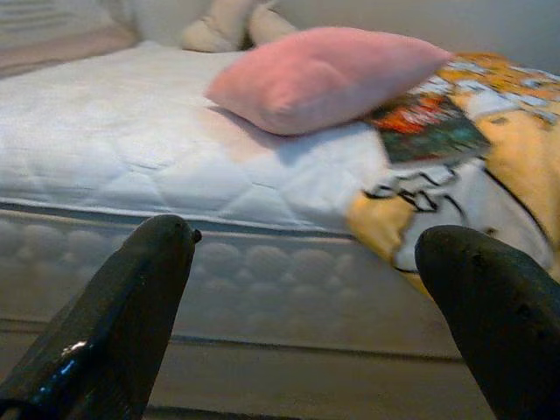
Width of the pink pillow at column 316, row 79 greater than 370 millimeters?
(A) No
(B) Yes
(A)
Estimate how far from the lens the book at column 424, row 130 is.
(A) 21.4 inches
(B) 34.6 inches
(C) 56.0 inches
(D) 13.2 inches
(A)
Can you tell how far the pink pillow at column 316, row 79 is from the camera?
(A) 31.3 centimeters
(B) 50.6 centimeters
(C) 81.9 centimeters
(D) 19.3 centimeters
(B)
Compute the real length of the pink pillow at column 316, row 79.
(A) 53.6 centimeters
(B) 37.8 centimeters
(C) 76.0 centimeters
(B)
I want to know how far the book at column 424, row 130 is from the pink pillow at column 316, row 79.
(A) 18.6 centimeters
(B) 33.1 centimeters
(A)
